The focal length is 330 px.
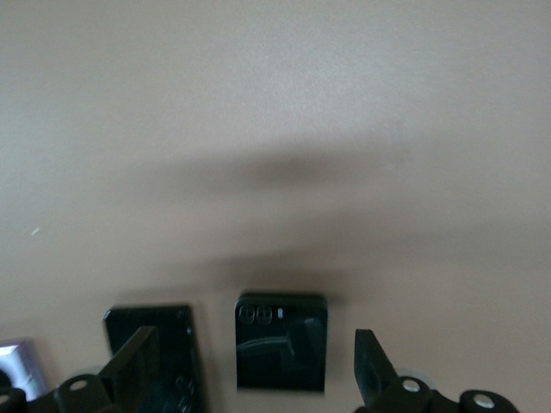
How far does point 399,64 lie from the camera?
0.212m

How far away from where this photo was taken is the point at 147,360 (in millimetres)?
139

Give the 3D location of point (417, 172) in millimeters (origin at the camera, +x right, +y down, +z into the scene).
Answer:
(96, -26, 229)

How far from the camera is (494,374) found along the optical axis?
26.5 cm

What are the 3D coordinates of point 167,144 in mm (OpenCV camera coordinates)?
(-78, -46, 234)

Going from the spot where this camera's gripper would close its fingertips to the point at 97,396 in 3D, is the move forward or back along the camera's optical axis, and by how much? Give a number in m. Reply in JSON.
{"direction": "back", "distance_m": 0.064}

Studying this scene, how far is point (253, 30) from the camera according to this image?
212mm

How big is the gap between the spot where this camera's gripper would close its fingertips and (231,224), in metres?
0.100

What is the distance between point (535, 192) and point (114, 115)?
0.296 meters

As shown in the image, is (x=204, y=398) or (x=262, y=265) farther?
(x=204, y=398)

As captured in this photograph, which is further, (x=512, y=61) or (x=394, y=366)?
(x=394, y=366)

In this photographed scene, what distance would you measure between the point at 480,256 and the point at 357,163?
115mm

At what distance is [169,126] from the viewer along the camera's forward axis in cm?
23.1

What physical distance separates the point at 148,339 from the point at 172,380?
6.50 inches

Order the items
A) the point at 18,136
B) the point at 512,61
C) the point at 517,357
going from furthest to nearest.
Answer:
the point at 517,357
the point at 18,136
the point at 512,61

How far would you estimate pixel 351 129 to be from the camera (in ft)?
0.736

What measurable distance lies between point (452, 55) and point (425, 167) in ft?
0.235

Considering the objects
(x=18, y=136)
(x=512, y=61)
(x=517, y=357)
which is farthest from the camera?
(x=517, y=357)

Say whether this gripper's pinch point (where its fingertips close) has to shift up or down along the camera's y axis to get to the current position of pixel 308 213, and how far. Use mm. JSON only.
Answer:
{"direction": "up", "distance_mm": 60}

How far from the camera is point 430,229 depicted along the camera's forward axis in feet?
0.782

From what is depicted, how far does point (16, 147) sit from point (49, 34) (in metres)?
0.083

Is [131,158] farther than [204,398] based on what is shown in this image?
No

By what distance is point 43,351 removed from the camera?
0.286 m

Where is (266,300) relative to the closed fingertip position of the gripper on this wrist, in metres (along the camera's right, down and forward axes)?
(0.002, 0.005, 0.082)

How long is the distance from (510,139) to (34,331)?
1.300 ft

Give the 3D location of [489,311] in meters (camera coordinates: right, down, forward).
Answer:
(0.161, 0.077, 0.252)

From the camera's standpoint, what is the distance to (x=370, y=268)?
0.249 meters
